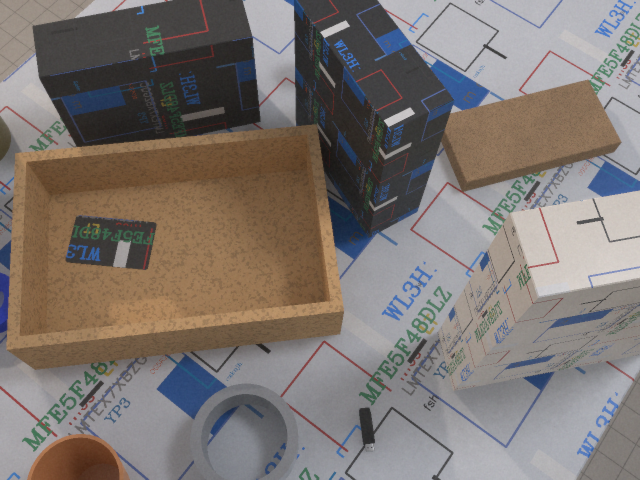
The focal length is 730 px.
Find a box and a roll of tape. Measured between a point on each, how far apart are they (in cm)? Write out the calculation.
Box: pixel (150, 71), depth ≈ 69.9 cm
Roll of tape: pixel (230, 402), depth ≈ 67.4 cm
Gap in the image plane ≈ 32.2 cm
Depth gap = 69.9 - 67.4 = 2.5 cm
Distance = sqrt(gap in the image plane^2 + depth gap^2) = sqrt(32.2^2 + 2.5^2) = 32.3 cm
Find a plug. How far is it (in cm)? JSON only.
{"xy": [367, 429], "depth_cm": 68.7}
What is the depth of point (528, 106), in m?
0.816
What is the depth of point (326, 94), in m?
0.675
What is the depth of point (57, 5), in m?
1.764
